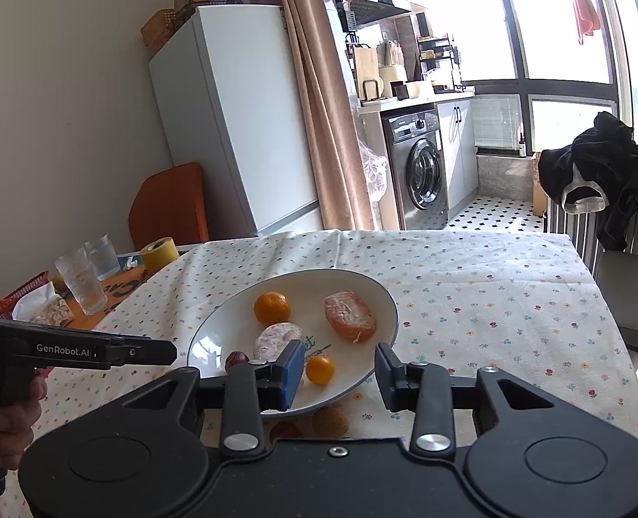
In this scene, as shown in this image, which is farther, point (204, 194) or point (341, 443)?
point (204, 194)

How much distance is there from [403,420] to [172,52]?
1.39 m

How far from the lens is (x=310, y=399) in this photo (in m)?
0.26

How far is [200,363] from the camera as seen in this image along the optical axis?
297 mm

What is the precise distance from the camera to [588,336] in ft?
0.75

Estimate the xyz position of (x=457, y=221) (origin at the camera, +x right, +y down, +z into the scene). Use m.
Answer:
(0.998, -0.282, 2.221)

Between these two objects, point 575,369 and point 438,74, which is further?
point 438,74

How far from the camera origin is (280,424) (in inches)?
9.03

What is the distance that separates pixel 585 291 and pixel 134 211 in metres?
1.54

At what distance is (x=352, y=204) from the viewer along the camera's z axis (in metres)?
1.41

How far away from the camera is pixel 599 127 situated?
73.8 centimetres

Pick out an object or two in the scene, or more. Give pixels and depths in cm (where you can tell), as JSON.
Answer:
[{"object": "dark red fruit", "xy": [237, 360]}, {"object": "mandarin", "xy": [272, 308], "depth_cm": 35.1}, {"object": "brown fruit", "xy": [331, 421], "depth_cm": 22.2}, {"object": "white plate", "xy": [311, 287], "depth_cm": 38.4}]

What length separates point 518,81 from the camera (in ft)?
6.41

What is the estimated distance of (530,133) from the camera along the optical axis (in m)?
2.11

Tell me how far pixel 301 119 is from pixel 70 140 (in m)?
1.02

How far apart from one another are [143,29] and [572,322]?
5.764 ft

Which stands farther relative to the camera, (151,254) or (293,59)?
(293,59)

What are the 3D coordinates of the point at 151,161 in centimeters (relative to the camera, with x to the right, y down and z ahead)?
(-78.2, -45.5, 133.0)
